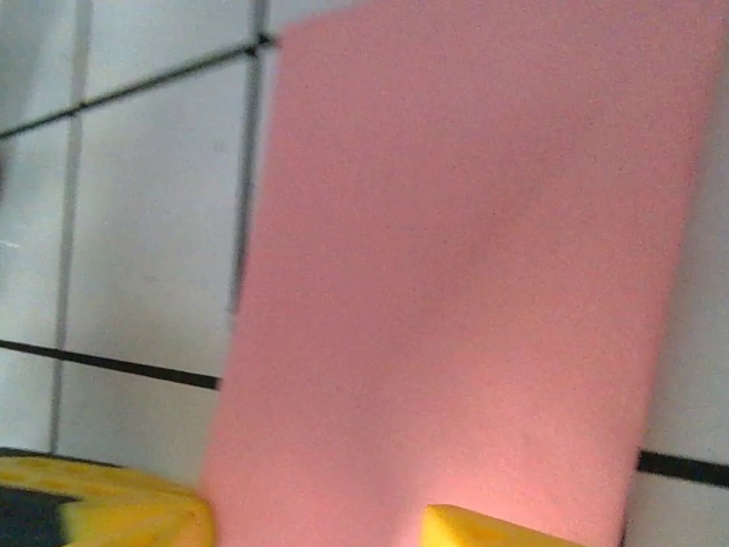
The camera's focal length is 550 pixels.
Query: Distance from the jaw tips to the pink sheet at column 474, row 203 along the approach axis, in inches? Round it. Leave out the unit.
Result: 2
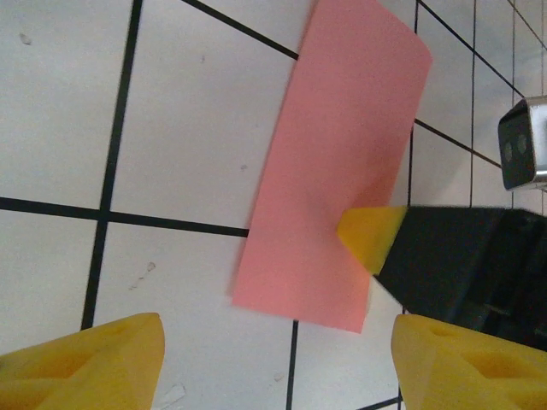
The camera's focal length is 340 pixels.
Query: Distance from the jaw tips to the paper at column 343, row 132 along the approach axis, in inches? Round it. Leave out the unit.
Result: 5
